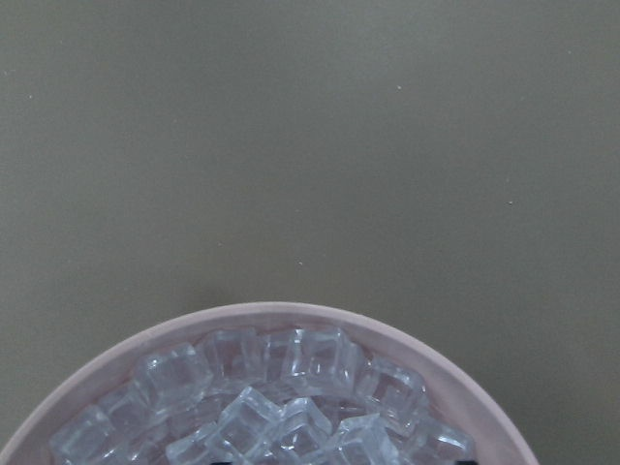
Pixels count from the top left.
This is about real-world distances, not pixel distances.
Checking: how far is the spot at pixel (x=544, y=387) from the spot at pixel (x=381, y=348)? Tell me briefly.
12.8 cm
Where along the depth axis is the spot at pixel (x=101, y=154), counting from the camera? Answer in a sentence.
It's 24.9 cm away.
From this vantage point, how far off is the spot at pixel (x=460, y=320)? Tell me briefly.
Looks like 25.4 cm.
Which is the far one, the spot at pixel (x=381, y=348) or the spot at pixel (x=471, y=202)? Answer in a sentence.
That's the spot at pixel (x=471, y=202).
How long would a straight line from the spot at pixel (x=94, y=81) to the spot at pixel (x=101, y=154) be? Answer in a sentence.
I get 4.2 cm.
How far from the camera would you say the spot at pixel (x=193, y=304) is? Answer in a sentence.
The spot at pixel (x=193, y=304) sits about 24.3 cm away.
Estimate how far from the lens the spot at pixel (x=544, y=387) is. Answer in a sentence.
Its depth is about 25.3 cm.
